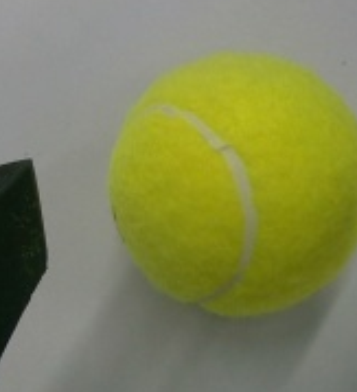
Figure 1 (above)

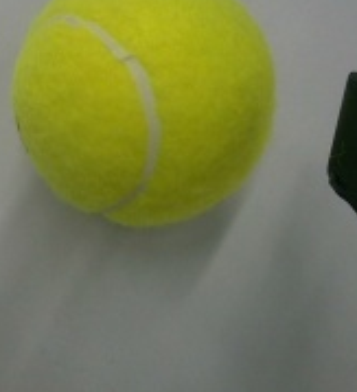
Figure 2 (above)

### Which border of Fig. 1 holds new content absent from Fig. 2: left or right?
left

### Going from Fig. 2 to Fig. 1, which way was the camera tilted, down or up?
up

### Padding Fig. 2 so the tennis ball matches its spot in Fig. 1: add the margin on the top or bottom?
top

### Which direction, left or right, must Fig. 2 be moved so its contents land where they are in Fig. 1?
right

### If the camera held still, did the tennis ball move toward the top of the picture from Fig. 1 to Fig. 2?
yes

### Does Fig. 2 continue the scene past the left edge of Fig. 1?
no

